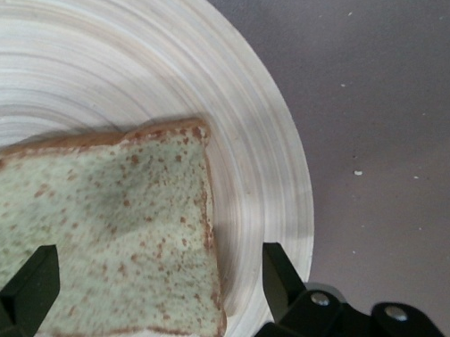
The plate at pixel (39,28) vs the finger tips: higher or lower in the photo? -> Higher.
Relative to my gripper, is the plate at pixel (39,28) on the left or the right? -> Left.
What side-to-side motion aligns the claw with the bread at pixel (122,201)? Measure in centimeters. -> Left 1.9 cm.
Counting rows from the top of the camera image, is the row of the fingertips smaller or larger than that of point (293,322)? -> Smaller.
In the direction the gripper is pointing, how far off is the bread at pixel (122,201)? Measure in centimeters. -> 0.9 cm.
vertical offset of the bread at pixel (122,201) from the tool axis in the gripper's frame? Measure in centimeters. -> Up 2.1 cm.
